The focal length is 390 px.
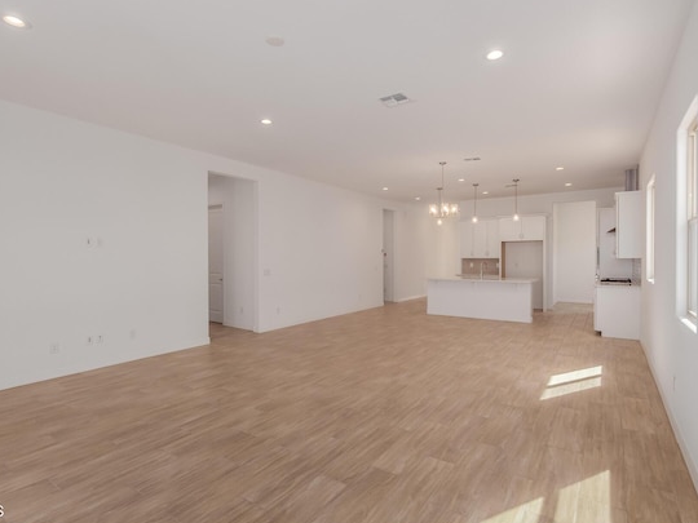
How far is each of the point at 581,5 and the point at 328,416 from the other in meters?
3.54

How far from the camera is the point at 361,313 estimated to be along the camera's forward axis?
9563 millimetres

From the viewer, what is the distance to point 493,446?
9.59 feet

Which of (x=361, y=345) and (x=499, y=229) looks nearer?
(x=361, y=345)

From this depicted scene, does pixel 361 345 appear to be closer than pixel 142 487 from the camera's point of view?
No

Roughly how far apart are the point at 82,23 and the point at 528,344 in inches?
261

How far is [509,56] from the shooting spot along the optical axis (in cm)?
321

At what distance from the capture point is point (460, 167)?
7.13 m

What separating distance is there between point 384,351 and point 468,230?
623cm

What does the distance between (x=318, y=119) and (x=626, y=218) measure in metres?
5.16

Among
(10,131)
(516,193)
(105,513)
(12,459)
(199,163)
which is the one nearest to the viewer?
(105,513)

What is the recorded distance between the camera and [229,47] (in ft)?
9.79

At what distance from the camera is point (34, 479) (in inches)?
92.5

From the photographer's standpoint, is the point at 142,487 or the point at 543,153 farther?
the point at 543,153

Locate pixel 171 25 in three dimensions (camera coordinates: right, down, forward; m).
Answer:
(-1.26, -1.68, 2.68)

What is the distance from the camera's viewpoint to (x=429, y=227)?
13.1m

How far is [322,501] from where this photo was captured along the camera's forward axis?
2.21 metres

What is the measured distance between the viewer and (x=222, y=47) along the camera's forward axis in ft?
9.78

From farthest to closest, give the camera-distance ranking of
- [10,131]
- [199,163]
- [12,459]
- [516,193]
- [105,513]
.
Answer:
[516,193], [199,163], [10,131], [12,459], [105,513]

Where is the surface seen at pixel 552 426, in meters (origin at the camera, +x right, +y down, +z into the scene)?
(1.65, 1.35, 3.28)

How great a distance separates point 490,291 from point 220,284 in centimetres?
580

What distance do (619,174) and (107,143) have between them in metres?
9.12

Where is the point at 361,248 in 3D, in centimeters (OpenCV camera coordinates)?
(30, -33, 1006)
